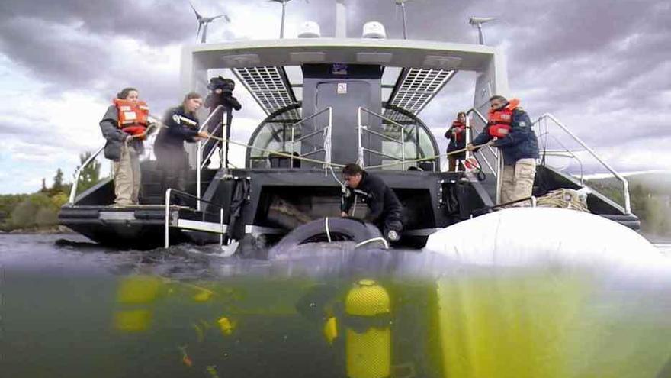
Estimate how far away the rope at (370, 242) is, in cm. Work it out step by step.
Edge pixels: (354, 245), (389, 247)
Real size ≈ 19.4 cm
Size in the image = sqrt((389 - 354)^2 + (247 - 245)^2) = 35 px
Focal length ≈ 500 px
Distance = focal length * real size / size in the image = 500 * 19.4 / 35 = 277.1 cm
